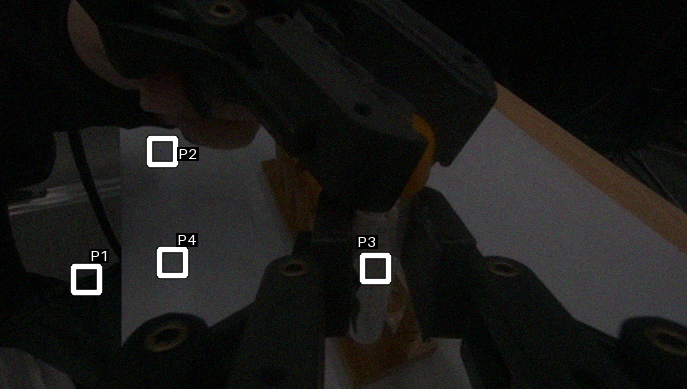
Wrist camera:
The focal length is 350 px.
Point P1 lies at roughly 34.9 cm from the camera.
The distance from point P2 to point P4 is 16.2 cm.
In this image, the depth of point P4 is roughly 30.5 cm.
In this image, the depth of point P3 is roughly 9.1 cm.
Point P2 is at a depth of 40.9 cm.
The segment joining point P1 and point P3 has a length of 37.6 cm.
